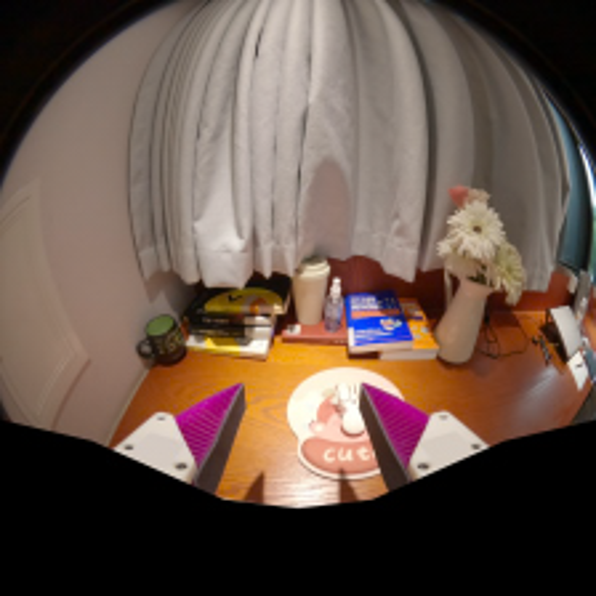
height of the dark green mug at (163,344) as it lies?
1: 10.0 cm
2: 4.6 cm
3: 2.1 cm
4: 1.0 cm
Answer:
1
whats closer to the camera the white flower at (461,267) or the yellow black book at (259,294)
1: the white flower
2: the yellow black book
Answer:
1
